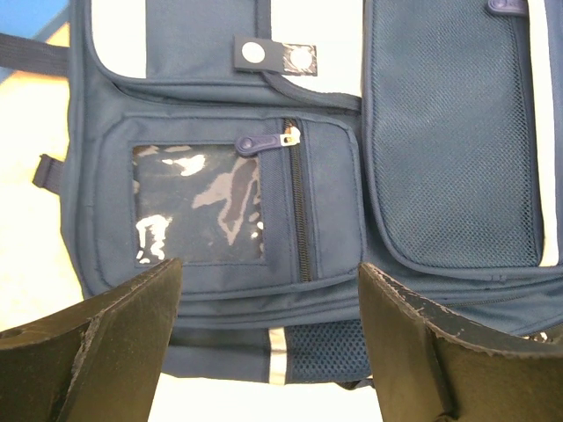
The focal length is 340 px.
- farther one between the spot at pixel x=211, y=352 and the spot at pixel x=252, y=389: The spot at pixel x=252, y=389.
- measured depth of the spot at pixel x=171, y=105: 231 millimeters.
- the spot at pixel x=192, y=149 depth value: 225 millimeters.
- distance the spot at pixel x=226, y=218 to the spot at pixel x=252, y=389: 147 millimeters.
